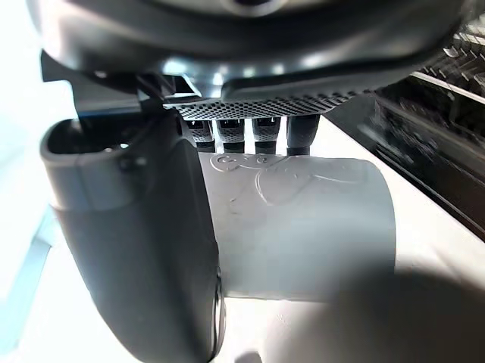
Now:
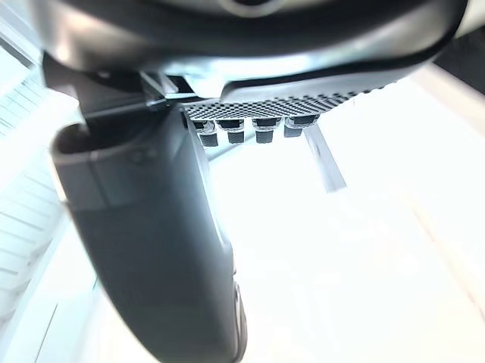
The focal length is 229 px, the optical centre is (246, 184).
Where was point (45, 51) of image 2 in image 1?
on the gripper
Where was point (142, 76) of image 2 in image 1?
on the gripper
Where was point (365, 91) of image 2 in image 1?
on the gripper
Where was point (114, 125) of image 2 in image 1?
on the gripper
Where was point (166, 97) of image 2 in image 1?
on the gripper
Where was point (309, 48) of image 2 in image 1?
on the gripper
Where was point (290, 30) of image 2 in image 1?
on the gripper
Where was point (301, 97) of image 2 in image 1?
on the gripper
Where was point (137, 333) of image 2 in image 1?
on the gripper
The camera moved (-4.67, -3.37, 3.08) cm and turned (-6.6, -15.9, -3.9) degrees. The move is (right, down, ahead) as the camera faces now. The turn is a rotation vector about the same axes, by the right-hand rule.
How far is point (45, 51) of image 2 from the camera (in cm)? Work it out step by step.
Same point in image 1: it moves with the camera, so can't triangulate
Depth ≈ 4.6 cm
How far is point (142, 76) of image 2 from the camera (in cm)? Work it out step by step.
Same point in image 1: it moves with the camera, so can't triangulate
Depth ≈ 4.8 cm
